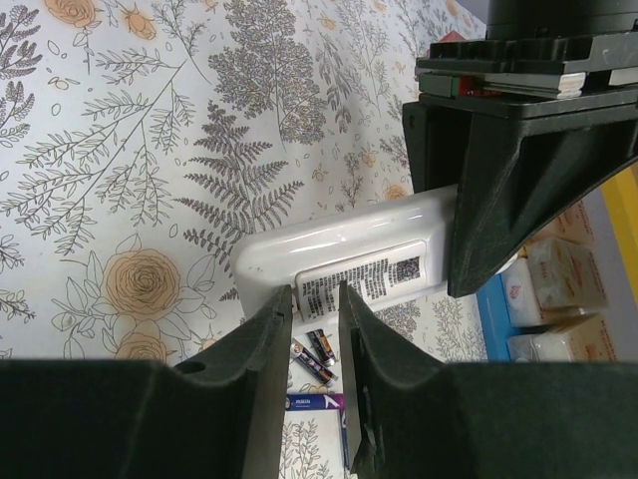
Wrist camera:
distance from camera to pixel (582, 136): 0.14 m
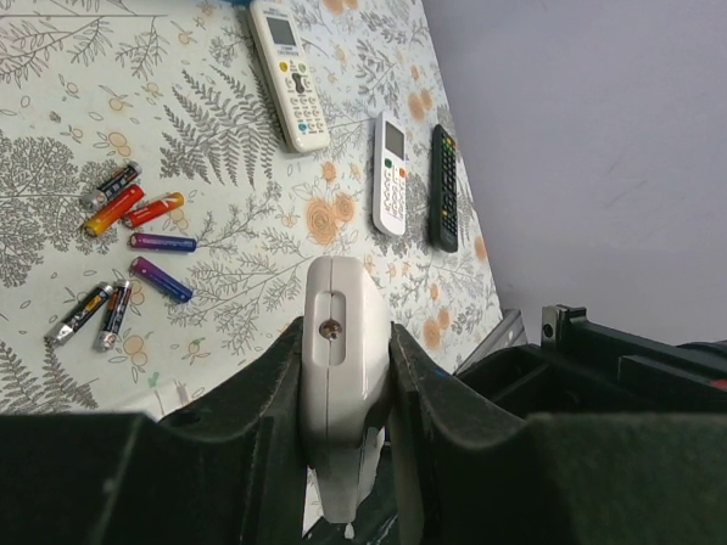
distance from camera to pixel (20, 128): 0.26 m
